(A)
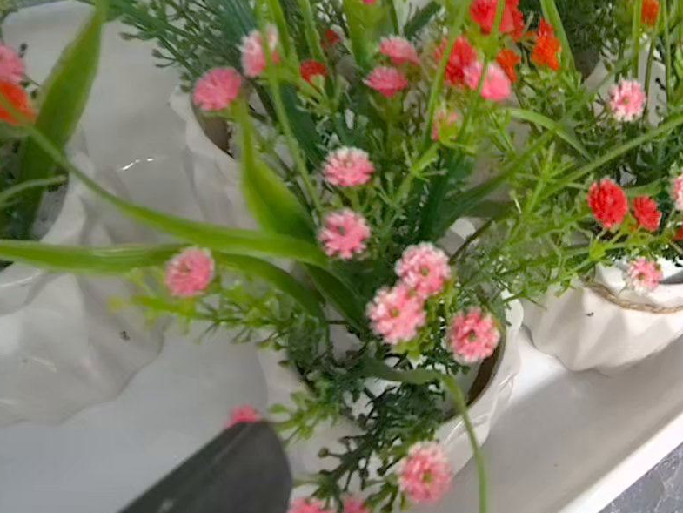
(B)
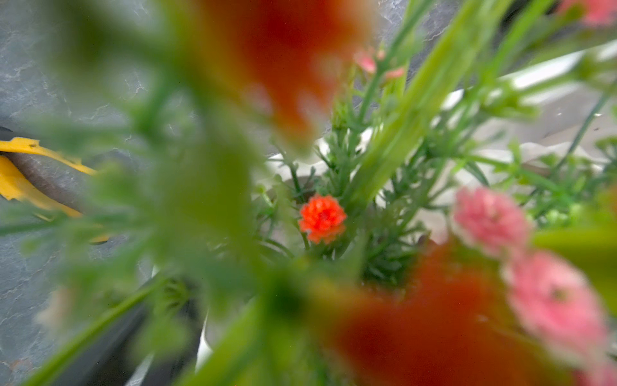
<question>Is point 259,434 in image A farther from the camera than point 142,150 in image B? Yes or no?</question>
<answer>yes</answer>
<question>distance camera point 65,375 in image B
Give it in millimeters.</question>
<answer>48 mm</answer>
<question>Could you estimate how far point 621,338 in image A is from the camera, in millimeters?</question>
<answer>228 mm</answer>
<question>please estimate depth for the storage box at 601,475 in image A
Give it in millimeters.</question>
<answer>199 mm</answer>
